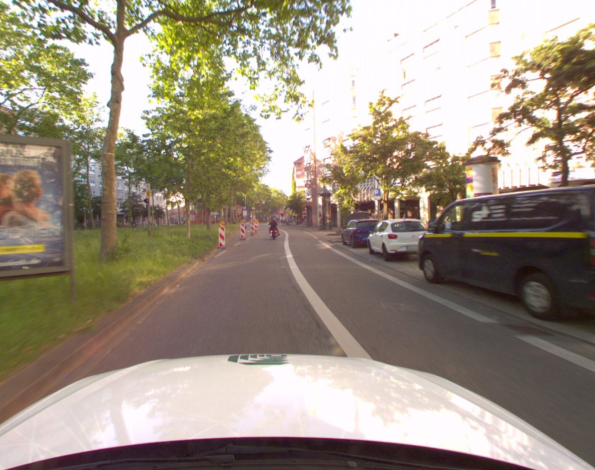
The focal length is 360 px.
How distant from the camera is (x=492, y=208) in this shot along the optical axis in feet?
22.4

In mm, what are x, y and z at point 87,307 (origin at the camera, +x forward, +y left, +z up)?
(5044, 3125, -1063)

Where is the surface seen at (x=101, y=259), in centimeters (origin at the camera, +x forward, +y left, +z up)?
(813, 469, -58)

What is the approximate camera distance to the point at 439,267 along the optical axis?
8.58 metres

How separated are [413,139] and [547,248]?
63.4 feet

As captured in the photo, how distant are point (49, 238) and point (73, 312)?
1.11 meters

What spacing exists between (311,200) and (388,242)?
1753 inches

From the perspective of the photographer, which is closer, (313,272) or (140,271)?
(140,271)

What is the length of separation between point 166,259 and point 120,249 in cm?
178

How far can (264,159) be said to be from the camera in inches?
1667

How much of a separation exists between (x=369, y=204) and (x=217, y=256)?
3710cm

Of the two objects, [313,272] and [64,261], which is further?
[313,272]

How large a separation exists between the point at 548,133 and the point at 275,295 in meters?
15.5

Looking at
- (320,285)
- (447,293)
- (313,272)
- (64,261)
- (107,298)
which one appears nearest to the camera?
(64,261)

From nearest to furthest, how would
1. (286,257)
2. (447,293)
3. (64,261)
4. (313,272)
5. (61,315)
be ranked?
(61,315), (64,261), (447,293), (313,272), (286,257)

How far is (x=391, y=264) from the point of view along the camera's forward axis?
12381mm

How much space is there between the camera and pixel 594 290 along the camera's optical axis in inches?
203

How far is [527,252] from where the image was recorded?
603 centimetres

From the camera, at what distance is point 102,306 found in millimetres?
5281

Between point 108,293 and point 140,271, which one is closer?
point 108,293

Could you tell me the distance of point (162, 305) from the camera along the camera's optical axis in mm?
6260

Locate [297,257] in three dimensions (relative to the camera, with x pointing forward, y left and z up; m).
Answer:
(14.23, 0.11, -0.86)

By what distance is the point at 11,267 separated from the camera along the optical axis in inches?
178
